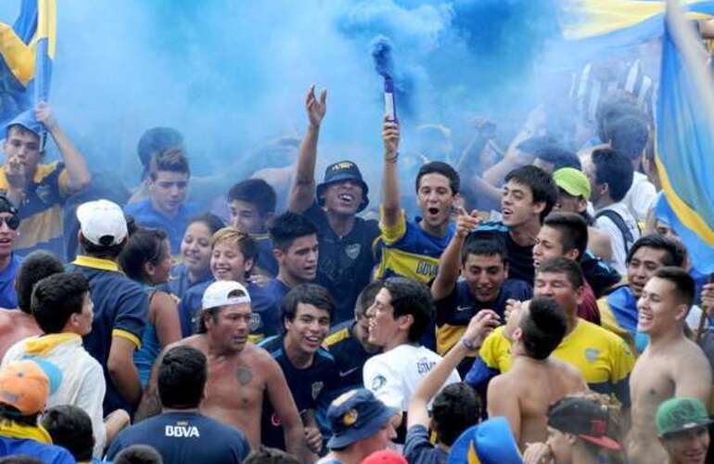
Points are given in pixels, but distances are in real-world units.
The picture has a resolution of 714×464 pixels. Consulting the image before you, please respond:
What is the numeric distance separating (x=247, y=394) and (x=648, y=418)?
6.49 feet

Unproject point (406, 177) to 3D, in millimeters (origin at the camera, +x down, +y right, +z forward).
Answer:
(-341, 312, 22547)

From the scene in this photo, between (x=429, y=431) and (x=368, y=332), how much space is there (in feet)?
8.36

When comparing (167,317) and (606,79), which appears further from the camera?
(606,79)

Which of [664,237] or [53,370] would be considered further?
[664,237]

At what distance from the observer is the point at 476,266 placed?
57.6 ft

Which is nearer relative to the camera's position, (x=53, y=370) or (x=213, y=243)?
(x=53, y=370)

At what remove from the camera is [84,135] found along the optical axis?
74.9ft

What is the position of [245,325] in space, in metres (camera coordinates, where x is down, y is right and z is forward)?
(0.42, -0.51, 16.34)

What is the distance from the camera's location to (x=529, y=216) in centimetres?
1834

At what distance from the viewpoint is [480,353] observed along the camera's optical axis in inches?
635

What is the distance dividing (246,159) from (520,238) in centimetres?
480

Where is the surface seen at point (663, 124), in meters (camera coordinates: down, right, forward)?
(-0.54, 1.54, 18.09)

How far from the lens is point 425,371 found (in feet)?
51.3

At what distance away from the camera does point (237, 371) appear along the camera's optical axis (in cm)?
1630

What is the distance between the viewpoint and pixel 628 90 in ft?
76.0

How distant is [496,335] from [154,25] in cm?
742

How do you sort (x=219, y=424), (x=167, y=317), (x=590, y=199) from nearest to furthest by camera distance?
(x=219, y=424)
(x=167, y=317)
(x=590, y=199)

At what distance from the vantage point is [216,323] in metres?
16.3

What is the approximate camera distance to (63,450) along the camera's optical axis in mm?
12953

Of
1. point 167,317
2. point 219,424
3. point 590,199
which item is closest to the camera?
point 219,424

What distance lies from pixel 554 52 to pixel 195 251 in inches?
154

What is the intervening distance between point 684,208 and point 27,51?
20.6 ft
